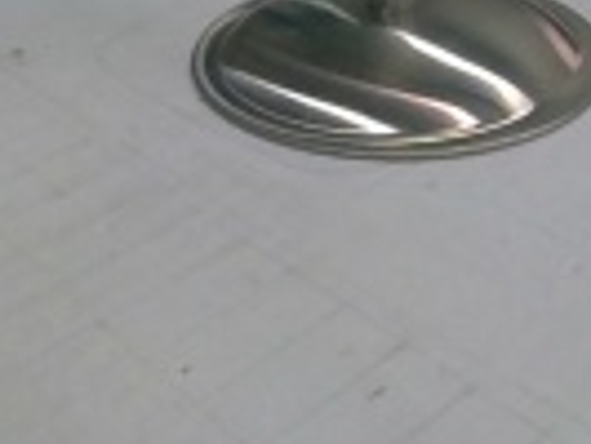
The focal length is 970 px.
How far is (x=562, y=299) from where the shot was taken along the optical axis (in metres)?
0.240

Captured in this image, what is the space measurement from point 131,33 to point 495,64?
0.472 ft

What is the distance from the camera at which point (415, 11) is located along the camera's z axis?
0.352 meters

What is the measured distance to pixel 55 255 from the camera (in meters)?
0.262

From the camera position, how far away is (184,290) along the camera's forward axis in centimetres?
24.7

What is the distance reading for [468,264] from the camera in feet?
0.827

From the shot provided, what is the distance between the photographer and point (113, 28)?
38.6cm

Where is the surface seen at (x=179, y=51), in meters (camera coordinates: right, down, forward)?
(-0.045, -0.066, 0.364)

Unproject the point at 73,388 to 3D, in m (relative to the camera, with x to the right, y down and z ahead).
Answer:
(-0.051, 0.038, 0.219)

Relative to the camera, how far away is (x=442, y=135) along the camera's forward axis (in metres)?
0.299

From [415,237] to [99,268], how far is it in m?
0.085

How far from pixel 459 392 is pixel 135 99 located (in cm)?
17.0

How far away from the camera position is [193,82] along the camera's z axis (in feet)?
1.126

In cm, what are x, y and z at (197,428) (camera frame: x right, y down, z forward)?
(-2.1, 4.4, 21.0)

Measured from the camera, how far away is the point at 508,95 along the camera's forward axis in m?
0.313
